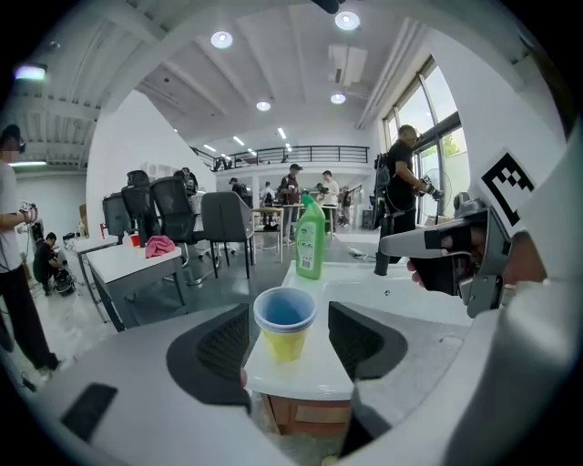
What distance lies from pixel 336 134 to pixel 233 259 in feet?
20.08

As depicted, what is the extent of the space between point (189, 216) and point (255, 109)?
20.750 ft

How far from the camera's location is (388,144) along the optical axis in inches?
143.01

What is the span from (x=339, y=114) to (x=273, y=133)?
2932mm

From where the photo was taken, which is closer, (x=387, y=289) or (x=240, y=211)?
(x=387, y=289)

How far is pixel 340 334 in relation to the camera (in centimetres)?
7.7

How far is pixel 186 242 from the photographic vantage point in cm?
105.2

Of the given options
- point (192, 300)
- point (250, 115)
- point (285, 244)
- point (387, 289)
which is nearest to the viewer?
point (387, 289)

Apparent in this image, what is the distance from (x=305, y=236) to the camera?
0.37 meters

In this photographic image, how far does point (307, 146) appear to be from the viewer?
514.5cm

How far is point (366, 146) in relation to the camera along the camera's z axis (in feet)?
15.54

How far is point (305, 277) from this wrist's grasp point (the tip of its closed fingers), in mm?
292

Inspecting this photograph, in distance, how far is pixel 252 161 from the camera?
19.207 feet

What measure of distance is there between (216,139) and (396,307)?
8174 millimetres

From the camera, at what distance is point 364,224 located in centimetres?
501.0

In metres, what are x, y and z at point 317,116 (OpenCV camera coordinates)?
(1.110, -4.887, 4.626)

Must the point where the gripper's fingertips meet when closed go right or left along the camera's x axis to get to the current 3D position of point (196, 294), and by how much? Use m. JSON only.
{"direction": "left", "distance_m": 0.788}

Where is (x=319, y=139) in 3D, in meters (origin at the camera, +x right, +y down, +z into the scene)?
(1.210, -3.988, 5.102)

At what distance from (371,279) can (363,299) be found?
6.6cm

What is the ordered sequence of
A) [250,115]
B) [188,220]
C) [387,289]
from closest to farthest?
[387,289], [188,220], [250,115]

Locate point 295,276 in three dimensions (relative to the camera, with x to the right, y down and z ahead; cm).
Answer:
(1.5, 12.7, 40.2)

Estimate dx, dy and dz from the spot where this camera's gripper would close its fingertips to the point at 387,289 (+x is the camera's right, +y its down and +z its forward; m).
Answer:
(0.284, 0.116, 0.239)

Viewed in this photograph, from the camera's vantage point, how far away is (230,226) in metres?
1.07

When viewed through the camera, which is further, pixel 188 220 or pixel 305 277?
pixel 188 220

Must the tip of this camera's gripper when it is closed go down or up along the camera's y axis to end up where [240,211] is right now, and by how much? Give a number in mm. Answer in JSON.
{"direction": "up", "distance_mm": 228}

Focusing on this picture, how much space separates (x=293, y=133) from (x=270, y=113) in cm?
136.8

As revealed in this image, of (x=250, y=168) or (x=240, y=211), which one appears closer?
(x=240, y=211)
